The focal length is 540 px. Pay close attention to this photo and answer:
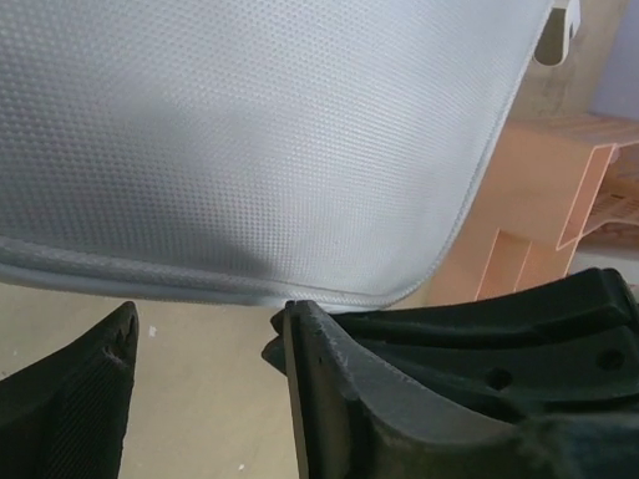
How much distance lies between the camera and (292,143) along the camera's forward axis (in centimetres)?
13.7

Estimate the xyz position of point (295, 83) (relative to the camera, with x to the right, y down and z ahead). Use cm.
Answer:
(-0.6, -3.8, 13.0)

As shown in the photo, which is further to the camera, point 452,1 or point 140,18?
point 452,1

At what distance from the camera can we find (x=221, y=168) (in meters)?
0.124

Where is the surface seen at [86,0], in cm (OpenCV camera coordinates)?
(-4.2, -4.3, 8.9)

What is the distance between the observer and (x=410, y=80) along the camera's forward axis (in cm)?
16.4

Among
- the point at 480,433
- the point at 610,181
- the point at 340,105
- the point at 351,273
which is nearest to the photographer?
the point at 480,433

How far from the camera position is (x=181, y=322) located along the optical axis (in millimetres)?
271

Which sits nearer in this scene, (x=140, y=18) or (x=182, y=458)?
(x=140, y=18)

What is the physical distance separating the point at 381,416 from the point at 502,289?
17.66 inches

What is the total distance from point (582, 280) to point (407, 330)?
0.210 feet

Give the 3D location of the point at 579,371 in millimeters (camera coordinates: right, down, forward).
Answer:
(80, 41, 179)

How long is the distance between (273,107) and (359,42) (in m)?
0.032

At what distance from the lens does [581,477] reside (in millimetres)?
35

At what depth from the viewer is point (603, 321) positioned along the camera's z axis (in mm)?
194

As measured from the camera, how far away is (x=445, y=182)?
0.212m

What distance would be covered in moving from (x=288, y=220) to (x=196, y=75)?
51 millimetres

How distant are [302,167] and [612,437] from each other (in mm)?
114

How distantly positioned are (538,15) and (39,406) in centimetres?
22.3

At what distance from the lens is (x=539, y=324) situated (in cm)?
19.6

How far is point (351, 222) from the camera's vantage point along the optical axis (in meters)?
0.171

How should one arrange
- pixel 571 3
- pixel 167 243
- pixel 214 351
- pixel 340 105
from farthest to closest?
pixel 571 3
pixel 214 351
pixel 340 105
pixel 167 243

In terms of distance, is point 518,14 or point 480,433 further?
point 518,14
